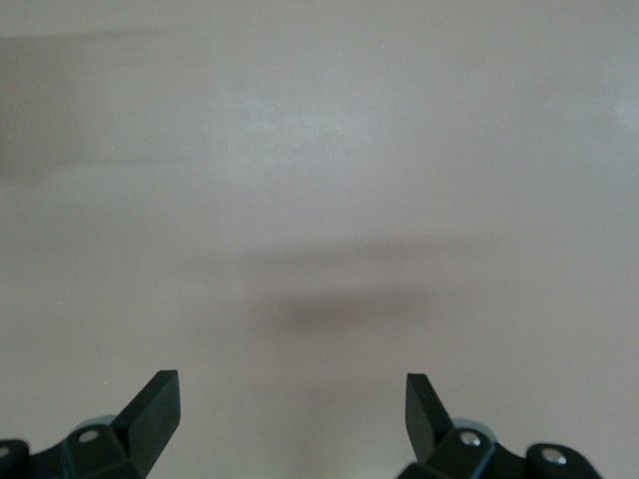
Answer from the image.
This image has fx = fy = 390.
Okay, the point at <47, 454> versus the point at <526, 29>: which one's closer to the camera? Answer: the point at <47, 454>
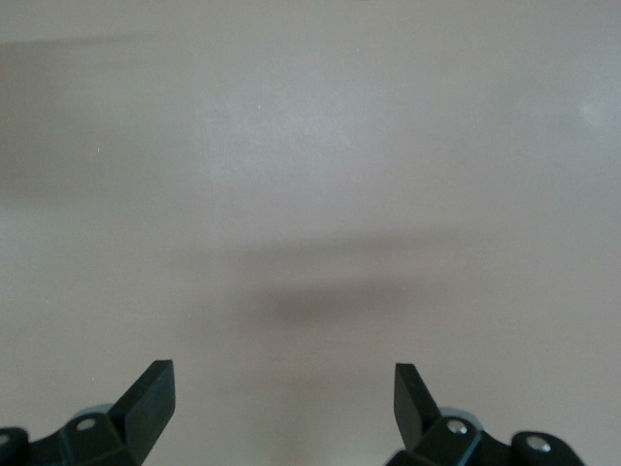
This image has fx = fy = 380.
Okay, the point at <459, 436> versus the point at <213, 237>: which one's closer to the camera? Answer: the point at <459, 436>
